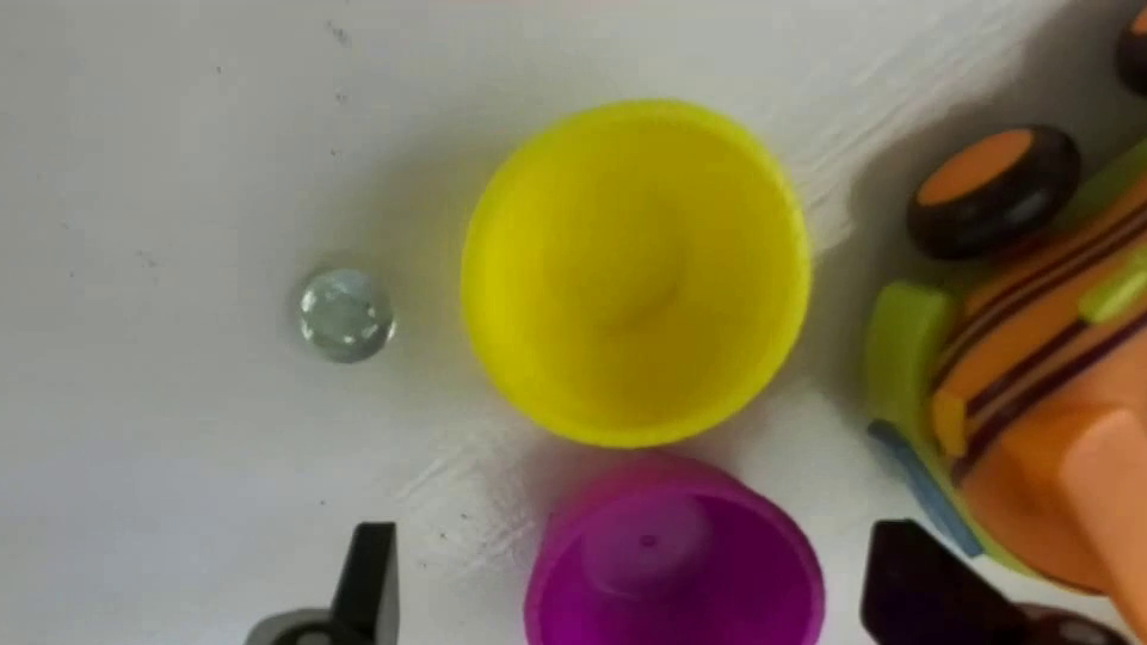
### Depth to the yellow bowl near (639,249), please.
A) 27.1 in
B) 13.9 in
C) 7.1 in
C

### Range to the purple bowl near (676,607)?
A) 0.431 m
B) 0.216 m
B

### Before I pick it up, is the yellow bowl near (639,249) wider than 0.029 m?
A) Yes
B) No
A

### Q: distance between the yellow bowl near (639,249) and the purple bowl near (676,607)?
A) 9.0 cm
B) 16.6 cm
A

